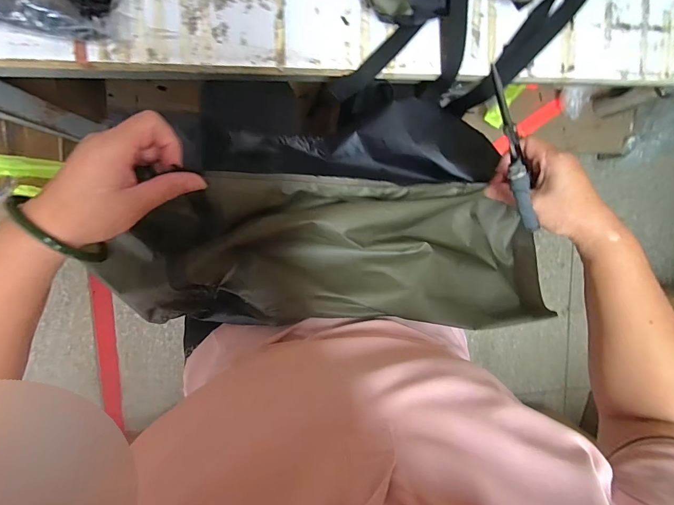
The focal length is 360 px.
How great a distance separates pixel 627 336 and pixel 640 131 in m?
0.946

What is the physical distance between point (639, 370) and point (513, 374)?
40.70 inches

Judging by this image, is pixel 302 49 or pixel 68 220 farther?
pixel 302 49

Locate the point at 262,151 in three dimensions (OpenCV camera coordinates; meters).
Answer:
(-0.088, -0.120, 0.427)

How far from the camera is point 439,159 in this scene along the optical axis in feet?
1.369

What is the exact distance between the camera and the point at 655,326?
1.042ft

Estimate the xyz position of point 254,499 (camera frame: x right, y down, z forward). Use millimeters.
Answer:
(-45, 136, 194)

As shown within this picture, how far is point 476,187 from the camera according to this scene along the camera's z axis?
40.1cm

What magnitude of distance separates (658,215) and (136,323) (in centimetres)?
180.6

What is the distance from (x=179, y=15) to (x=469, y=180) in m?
0.346

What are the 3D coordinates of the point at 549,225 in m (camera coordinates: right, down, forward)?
(0.219, -0.028, 0.362)

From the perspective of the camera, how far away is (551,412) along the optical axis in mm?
1228

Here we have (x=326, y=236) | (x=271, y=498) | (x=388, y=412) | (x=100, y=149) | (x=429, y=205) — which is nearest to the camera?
(x=271, y=498)

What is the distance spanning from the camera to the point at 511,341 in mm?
1239

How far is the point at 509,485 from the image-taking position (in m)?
0.191

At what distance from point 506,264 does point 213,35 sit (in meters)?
0.441

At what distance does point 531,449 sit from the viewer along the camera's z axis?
20.4cm

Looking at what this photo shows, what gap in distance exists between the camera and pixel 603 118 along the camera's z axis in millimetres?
997

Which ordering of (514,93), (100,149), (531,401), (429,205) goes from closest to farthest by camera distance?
(100,149) < (429,205) < (514,93) < (531,401)

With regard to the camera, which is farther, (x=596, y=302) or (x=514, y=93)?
(x=514, y=93)

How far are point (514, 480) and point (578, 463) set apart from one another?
41mm

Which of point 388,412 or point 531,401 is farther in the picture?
point 531,401

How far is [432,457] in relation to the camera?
0.686 ft
